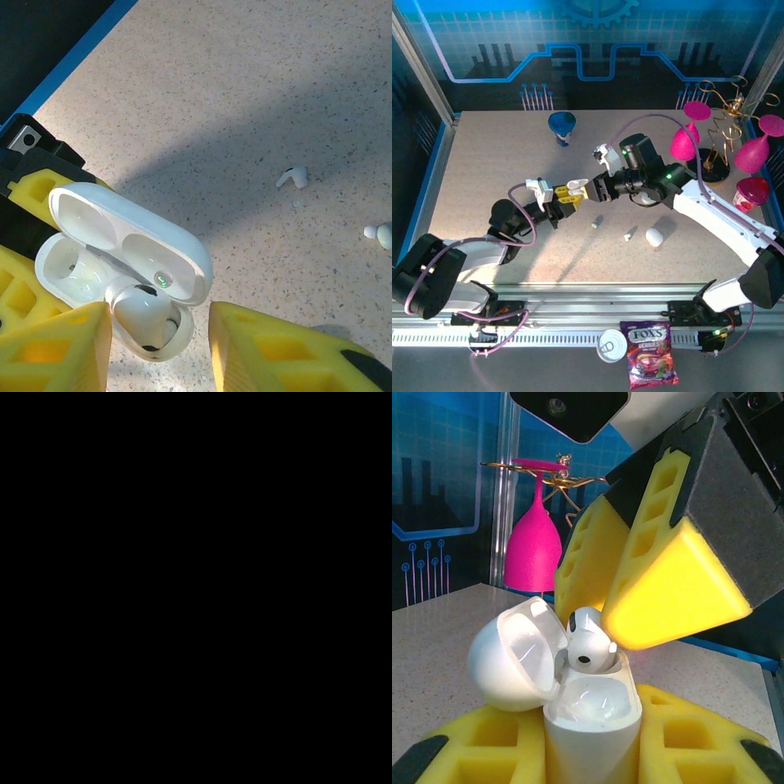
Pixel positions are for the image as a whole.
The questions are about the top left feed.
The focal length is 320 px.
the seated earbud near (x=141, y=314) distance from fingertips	10 mm.
